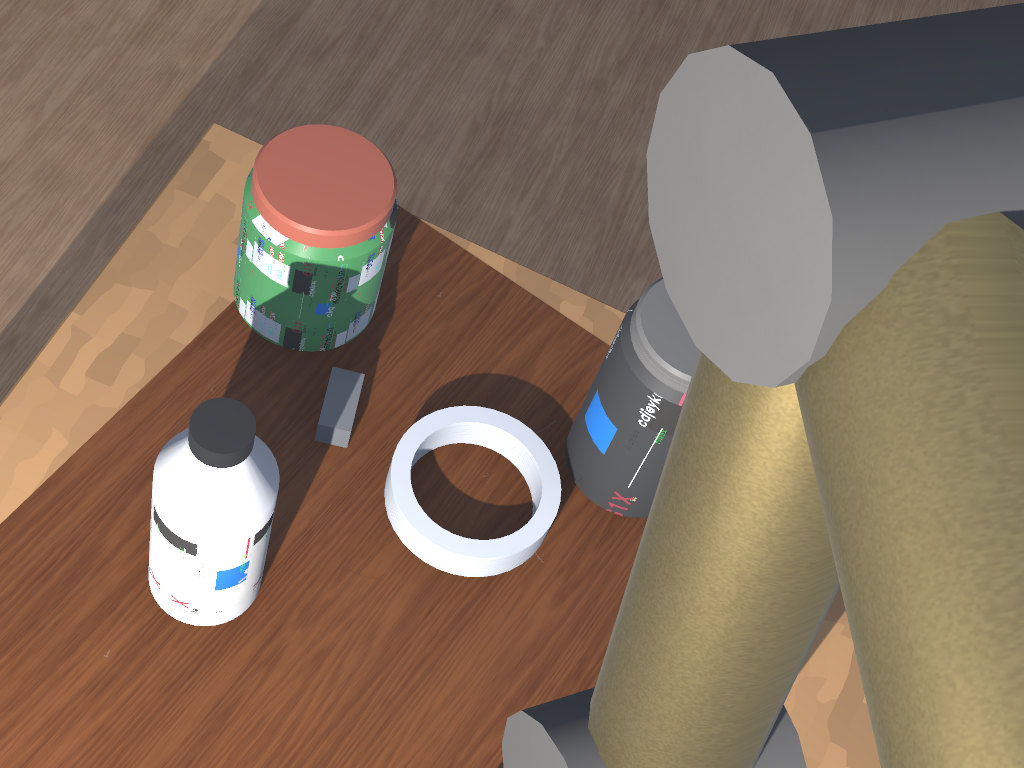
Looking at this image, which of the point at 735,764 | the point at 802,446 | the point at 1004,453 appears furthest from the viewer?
the point at 735,764

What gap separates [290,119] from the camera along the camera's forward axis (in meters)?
2.12

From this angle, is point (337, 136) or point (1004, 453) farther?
point (337, 136)

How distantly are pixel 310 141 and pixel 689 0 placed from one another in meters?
1.69

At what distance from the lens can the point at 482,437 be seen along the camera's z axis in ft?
2.96

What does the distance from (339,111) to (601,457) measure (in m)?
1.38

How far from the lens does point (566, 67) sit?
90.16 inches

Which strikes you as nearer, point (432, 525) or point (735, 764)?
point (735, 764)

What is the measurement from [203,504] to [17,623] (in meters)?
0.15

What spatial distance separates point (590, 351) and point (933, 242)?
61.1 centimetres

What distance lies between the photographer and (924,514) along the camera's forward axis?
1.094 ft

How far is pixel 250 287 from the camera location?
88.4 cm

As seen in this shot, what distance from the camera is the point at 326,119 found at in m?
2.13

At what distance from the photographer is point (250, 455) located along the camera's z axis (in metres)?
0.72

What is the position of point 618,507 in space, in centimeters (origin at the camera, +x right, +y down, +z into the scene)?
(6.2, 7.2, 89.0)

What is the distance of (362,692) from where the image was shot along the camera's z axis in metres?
0.81

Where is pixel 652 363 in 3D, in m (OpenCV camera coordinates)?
(0.072, -0.011, 0.791)
